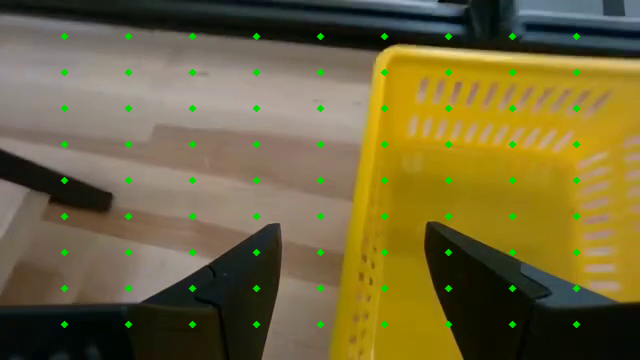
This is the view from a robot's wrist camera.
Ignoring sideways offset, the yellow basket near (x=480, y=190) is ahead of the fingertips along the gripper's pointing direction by 0.058 m.
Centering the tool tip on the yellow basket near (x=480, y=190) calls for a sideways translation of 0.068 m to the right.
